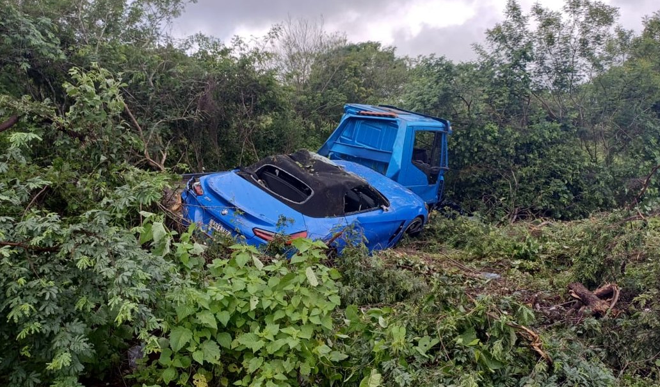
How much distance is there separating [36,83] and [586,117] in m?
10.5

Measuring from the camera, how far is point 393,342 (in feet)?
9.66

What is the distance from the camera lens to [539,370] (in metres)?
2.89

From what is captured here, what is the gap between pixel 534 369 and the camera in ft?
9.52

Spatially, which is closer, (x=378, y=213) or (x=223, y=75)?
(x=378, y=213)

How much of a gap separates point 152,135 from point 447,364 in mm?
5617

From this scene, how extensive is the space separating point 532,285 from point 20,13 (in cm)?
770

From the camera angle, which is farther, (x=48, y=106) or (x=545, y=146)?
(x=545, y=146)

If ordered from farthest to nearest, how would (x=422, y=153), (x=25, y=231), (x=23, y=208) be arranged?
(x=422, y=153), (x=23, y=208), (x=25, y=231)

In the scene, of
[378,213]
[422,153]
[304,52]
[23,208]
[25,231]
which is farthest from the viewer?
[304,52]

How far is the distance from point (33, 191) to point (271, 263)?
203 centimetres

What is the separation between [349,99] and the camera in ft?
43.7

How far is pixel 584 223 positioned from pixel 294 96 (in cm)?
754

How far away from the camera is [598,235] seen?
5.47 m

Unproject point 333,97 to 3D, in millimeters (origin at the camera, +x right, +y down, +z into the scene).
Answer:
(81, -2492, 12559)

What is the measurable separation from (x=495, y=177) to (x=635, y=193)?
2.67 metres

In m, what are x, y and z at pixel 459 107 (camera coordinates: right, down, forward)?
(2.73, -1.81, 10.24)

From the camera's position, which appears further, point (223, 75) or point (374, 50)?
point (374, 50)

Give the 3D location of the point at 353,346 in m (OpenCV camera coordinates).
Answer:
(0.16, 1.04, 3.27)

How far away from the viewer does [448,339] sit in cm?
309

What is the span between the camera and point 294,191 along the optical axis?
584 cm

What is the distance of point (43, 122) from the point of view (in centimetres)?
388

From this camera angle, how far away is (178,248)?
10.2ft
